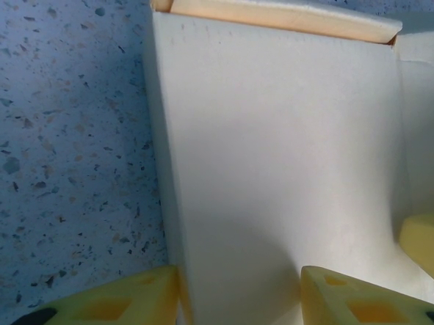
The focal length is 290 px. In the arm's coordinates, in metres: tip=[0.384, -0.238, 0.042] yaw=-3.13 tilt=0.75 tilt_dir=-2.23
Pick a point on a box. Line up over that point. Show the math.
Box: pixel (279, 147)
Spot straight below the gripper: (238, 280)
Offset right in the picture ≈ 0.010 m
Offset up in the picture ≈ 0.043 m
Picture right, in the arm's axes = (cos(yaw), sin(yaw)) = (cos(-3.13), sin(-3.13)) = (-1.000, -0.012)
Picture up, in the arm's axes = (-sin(yaw), cos(yaw)) = (0.012, -1.000)
Move = offset right × picture right + offset up × picture up = 0.010 × (-1.000, -0.012) + 0.043 × (0.012, -1.000) = (-0.009, -0.043) m
New position = tip + move = (0.384, -0.238) + (-0.009, -0.043) = (0.375, -0.281) m
Length of the move = √((-0.009)² + (-0.043)²) = 0.044 m
Lined up to begin with (within 0.02 m)? 0.044 ≥ 0.02, so no
